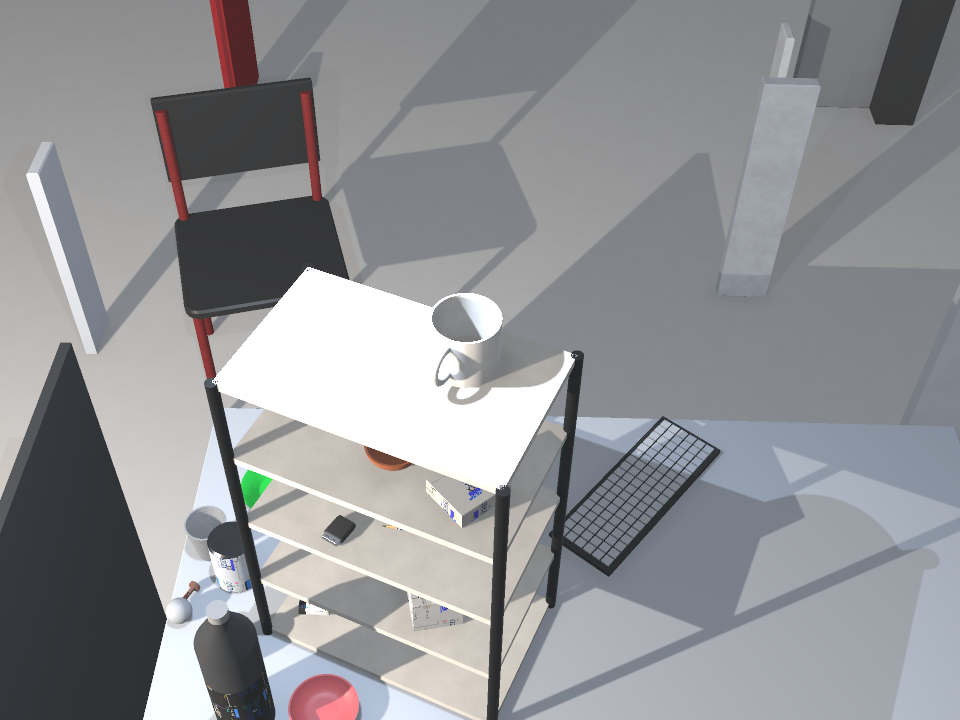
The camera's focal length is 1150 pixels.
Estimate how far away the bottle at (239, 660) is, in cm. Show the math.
Actual size: about 8.3 cm
Edges: (201, 670), (261, 655)
Size in pixels = sqrt((261 - 201)^2 + (670 - 655)^2) = 62 px
Depth = focal length * actual size / size in pixels = 1150 * 8.3 / 62 = 154.0 cm
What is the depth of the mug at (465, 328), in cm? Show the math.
Actual size: about 12.1 cm
Edges: (465, 293), (465, 387)
Size in pixels = 387 - 293 = 94 px
Depth = focal length * actual size / size in pixels = 1150 * 12.1 / 94 = 148.0 cm
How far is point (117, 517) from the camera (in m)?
2.42
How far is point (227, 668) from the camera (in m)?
1.60
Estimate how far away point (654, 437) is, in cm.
217.3
